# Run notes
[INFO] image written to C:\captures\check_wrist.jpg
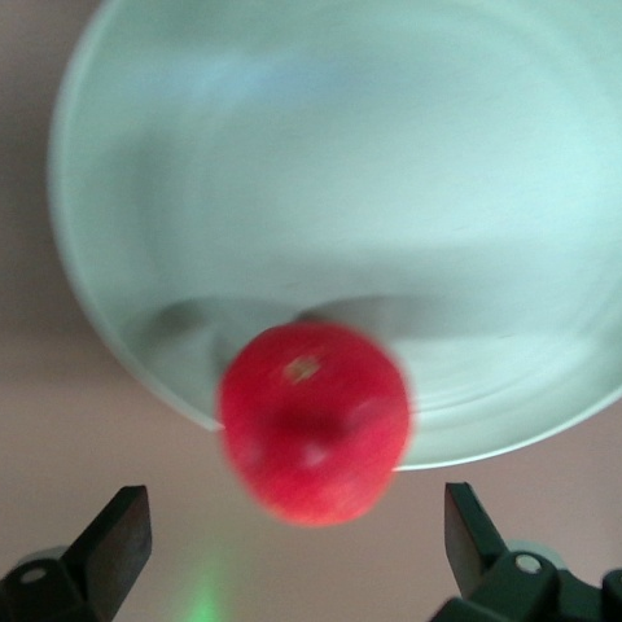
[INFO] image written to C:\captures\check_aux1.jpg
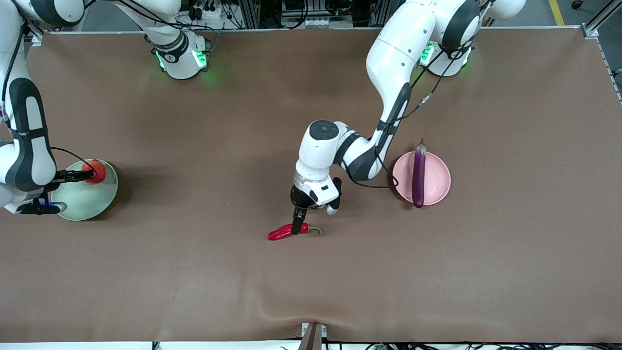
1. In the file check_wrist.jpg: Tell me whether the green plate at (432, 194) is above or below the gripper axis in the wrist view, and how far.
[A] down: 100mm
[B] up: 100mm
[B]
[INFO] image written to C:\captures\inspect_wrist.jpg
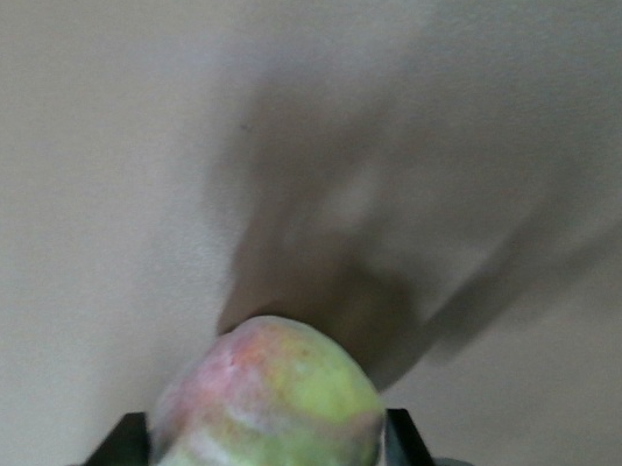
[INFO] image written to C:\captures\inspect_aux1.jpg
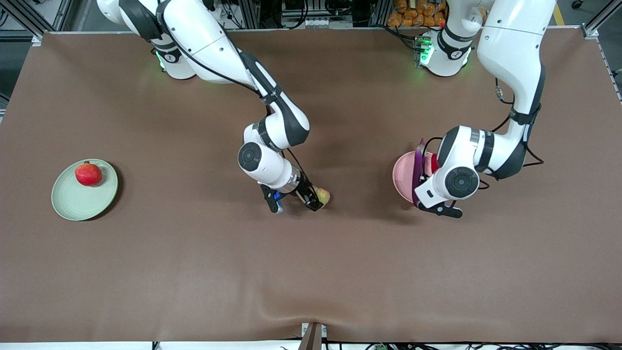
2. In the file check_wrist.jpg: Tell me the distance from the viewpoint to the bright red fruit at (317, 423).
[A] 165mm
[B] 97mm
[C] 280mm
[A]
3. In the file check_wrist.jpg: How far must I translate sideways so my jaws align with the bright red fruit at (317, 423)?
right: 6mm
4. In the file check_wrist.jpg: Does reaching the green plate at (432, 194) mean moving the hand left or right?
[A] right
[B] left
[A]
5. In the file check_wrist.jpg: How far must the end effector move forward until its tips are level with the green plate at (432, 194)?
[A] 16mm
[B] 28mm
[B]
